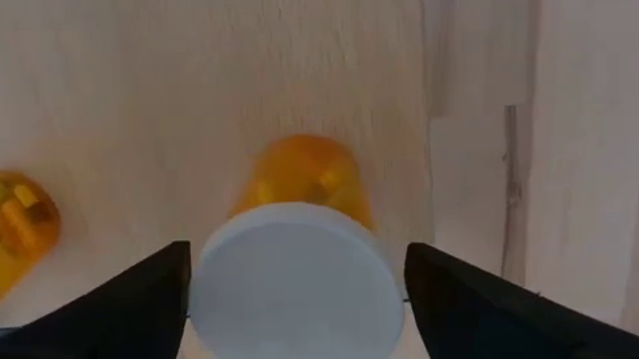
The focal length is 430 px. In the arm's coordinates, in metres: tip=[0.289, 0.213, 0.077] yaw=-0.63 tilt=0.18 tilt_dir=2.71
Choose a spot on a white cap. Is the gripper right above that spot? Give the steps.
White cap: at (296, 307)
Where the gripper would land: (308, 265)
Error right in the image ≈ -0.001 m
Error up in the image ≈ 0.006 m, after correcting for the viewing angle (in raw pixels, the point is below the landing spot)
Image right, in the arm's axes = (cos(yaw), sin(yaw)) = (cos(-0.63), sin(-0.63)) = (0.808, -0.589)
Image up, in the arm's axes = (-sin(yaw), cos(yaw)) = (0.589, 0.808)
Move = error right × image right + error up × image up = -0.001 × (0.808, -0.589) + 0.006 × (0.589, 0.808) = (0.003, 0.005) m
Goal = tip + move = (0.289, 0.213) + (0.003, 0.005) = (0.292, 0.218) m
Length of the move = √(0.003² + 0.005²) = 0.006 m
Lined up (within 0.02 m)? 0.006 < 0.02, so yes
